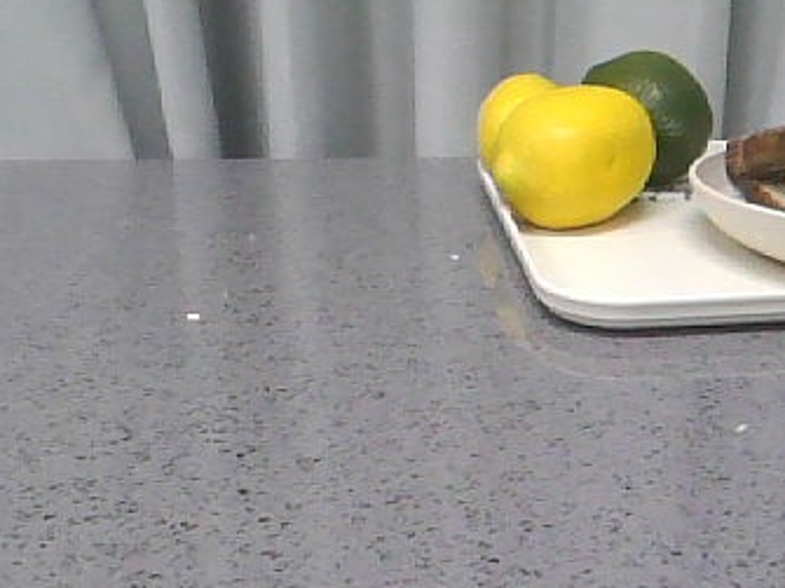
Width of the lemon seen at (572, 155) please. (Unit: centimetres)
8 cm
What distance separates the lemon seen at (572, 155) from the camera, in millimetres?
505 mm
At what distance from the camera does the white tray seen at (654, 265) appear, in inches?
19 in
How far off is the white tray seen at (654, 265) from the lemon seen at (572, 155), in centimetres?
6 cm
